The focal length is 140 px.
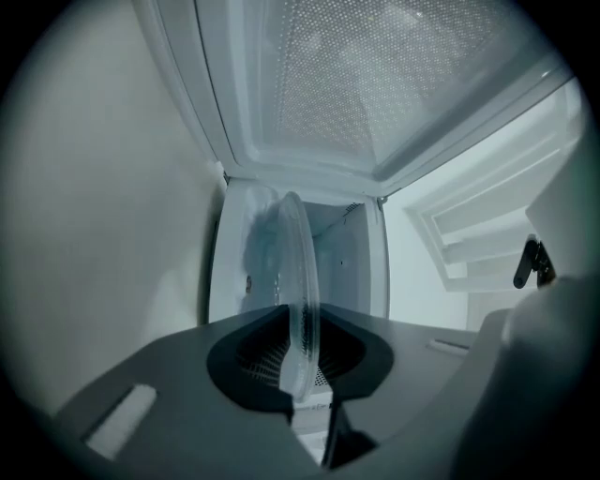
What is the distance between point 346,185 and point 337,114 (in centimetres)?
9.4

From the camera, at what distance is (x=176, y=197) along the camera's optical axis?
0.323ft

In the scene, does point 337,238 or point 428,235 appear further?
point 428,235

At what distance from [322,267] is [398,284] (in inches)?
19.84

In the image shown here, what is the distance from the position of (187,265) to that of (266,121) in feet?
0.528

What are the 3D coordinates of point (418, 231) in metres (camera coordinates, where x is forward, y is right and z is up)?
(0.707, 0.739, 0.045)

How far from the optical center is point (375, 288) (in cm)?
17.4

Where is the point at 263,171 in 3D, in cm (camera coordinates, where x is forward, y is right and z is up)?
(15.9, -4.0, 8.1)

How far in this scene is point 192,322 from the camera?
13.0cm

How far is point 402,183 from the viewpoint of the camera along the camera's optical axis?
0.496ft

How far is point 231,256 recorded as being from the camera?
15.7 centimetres

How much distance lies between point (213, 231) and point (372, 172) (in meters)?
0.223

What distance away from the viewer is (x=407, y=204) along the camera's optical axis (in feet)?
2.217

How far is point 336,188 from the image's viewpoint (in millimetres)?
185

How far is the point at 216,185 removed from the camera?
0.555 ft

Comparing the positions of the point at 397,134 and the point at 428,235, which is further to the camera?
the point at 428,235

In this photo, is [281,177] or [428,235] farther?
[428,235]

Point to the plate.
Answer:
(298, 273)
